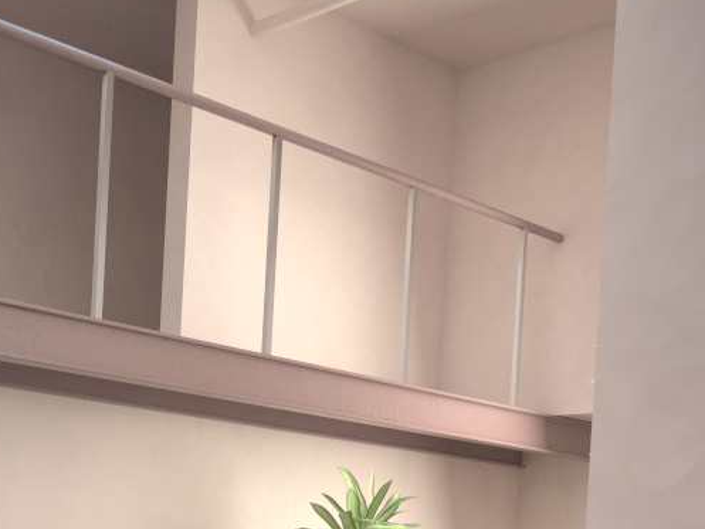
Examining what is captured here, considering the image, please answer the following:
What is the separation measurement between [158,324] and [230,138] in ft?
6.67

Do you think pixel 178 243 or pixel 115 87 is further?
pixel 115 87

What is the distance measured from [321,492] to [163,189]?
3.02m

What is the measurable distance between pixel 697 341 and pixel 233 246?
532 centimetres

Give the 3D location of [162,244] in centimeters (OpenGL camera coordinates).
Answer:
(-121, 12, -844)

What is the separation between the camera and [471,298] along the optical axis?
298 inches

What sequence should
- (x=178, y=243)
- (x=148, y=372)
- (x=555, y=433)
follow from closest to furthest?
(x=148, y=372) → (x=178, y=243) → (x=555, y=433)

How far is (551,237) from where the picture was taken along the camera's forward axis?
7.13 meters

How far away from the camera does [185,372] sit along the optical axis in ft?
17.1

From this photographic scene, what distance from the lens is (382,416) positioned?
6025mm

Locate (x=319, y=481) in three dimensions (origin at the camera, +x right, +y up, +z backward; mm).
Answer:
(-168, -1106, -6661)

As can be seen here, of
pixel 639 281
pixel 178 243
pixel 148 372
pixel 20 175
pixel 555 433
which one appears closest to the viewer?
pixel 639 281

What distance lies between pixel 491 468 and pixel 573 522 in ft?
1.92

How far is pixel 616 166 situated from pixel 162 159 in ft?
23.8

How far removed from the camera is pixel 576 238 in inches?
281

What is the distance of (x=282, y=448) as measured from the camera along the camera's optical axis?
6.50 meters

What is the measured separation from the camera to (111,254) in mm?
8147

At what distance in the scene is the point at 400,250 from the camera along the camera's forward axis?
7475 mm

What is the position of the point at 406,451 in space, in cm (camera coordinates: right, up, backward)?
(30, -102, -717)

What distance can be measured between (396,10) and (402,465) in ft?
7.76

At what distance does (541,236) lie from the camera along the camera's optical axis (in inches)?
279

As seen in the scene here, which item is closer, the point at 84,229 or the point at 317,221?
the point at 317,221
